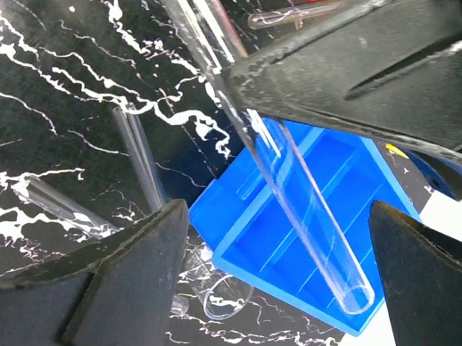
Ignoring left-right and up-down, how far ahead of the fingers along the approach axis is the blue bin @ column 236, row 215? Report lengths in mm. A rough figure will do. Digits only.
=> 88
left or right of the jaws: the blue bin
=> left
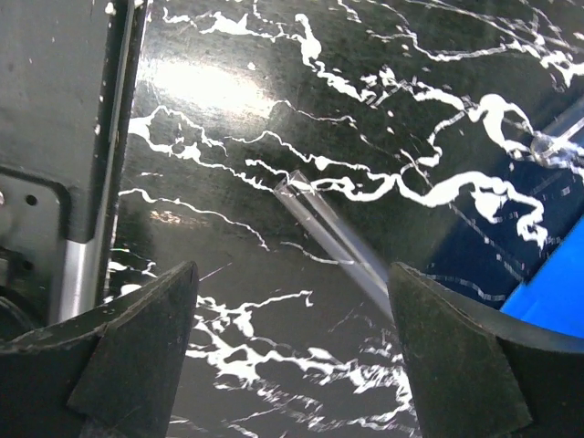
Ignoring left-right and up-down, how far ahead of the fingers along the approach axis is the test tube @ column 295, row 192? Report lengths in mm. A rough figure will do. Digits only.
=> 59
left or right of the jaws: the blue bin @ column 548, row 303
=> right
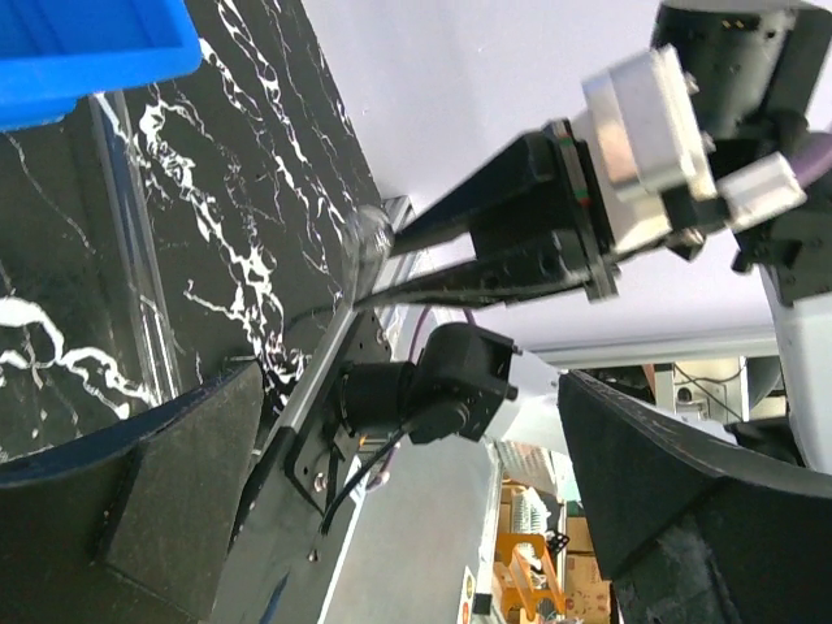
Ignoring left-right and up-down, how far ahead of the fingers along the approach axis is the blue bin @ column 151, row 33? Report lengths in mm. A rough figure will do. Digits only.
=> 148
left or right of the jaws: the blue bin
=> left
